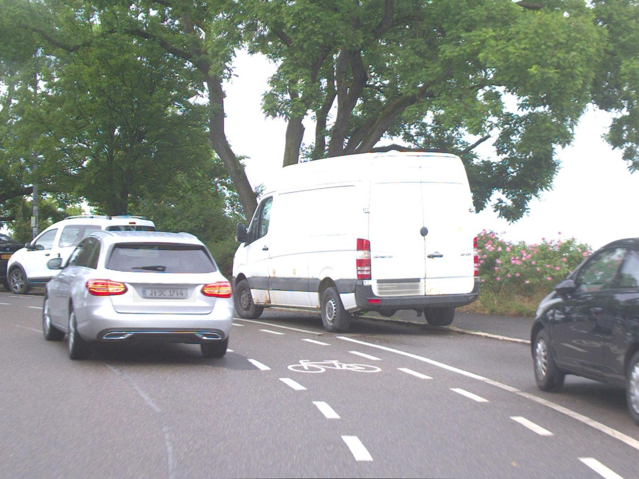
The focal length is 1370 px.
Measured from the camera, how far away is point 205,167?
40.3 metres

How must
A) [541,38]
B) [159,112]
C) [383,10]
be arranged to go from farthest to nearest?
[159,112], [383,10], [541,38]

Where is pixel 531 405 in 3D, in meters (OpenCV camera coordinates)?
(1.85, 1.44, 11.93)

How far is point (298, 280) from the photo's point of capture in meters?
21.8

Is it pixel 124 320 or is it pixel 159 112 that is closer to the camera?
pixel 124 320

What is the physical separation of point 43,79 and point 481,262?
22.8m

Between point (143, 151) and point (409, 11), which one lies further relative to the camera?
point (143, 151)

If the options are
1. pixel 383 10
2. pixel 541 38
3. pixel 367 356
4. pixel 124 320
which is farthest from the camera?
pixel 383 10

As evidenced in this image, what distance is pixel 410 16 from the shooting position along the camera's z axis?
1102 inches

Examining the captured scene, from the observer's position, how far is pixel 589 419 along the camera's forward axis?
10.8 meters

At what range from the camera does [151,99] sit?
3773 cm

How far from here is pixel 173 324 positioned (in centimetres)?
1433

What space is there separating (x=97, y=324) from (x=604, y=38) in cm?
1282

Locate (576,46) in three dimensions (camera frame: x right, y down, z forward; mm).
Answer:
(4521, -3370, 24062)

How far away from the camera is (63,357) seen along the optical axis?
50.3 feet

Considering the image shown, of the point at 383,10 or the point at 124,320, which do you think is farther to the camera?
the point at 383,10

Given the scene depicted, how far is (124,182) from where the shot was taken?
1496 inches

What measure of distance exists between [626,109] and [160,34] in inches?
447

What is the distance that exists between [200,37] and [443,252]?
1534 cm

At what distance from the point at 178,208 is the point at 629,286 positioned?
85.7ft

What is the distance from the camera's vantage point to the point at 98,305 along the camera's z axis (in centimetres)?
1437

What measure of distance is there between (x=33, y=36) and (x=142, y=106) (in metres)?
4.52

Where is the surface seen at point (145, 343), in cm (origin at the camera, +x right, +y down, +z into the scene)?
(-191, 114, 1506)
